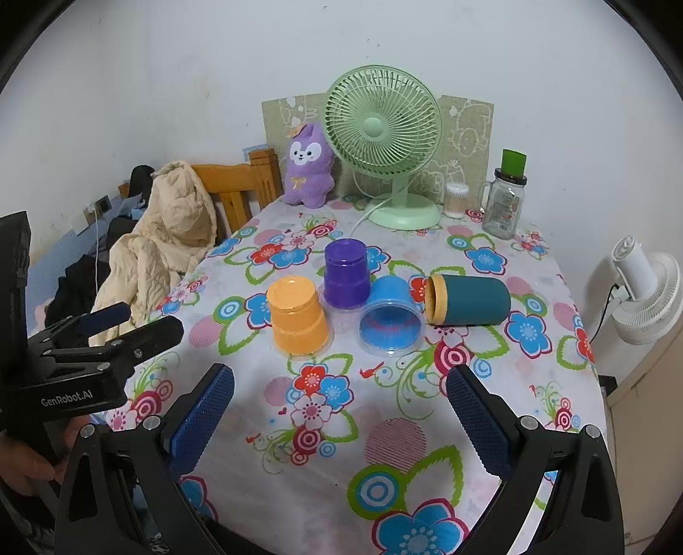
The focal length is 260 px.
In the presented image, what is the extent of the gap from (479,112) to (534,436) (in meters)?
0.64

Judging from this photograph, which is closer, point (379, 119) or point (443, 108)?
point (379, 119)

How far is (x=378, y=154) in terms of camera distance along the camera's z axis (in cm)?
40.3

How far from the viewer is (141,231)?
657 millimetres

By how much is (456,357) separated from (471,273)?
177 mm

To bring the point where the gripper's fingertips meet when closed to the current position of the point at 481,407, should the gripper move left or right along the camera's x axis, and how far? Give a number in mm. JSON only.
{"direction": "right", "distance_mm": 50}

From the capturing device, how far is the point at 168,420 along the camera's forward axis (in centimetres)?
6.6

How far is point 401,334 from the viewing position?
31.1 cm

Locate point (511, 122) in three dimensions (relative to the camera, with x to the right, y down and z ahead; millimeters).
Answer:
(396, -390, 413)

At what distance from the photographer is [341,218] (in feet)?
1.88

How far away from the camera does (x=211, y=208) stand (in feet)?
2.62

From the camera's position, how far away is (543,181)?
1.521 feet

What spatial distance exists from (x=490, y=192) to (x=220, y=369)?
555 mm

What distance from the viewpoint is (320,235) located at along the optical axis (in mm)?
520

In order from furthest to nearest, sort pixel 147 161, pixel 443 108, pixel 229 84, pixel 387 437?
pixel 147 161
pixel 229 84
pixel 443 108
pixel 387 437

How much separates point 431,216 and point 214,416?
1.789 feet

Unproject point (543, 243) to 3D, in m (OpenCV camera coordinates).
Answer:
(0.467, -0.111, 0.460)

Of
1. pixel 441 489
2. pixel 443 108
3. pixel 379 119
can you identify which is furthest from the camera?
pixel 443 108

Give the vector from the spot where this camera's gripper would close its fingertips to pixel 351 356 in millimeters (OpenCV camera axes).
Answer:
(13, 38, 171)

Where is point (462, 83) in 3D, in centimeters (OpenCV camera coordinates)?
(27.7, -46.6, 39.8)

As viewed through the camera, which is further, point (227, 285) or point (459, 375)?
point (227, 285)

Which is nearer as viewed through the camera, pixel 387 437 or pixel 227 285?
pixel 387 437

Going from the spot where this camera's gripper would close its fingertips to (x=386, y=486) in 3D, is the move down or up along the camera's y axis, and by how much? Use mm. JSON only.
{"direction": "down", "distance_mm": 137}

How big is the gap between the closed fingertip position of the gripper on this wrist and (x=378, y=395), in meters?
0.15

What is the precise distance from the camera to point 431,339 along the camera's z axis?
30.6 cm

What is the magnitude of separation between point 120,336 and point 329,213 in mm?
544

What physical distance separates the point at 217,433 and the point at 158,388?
11.8 cm
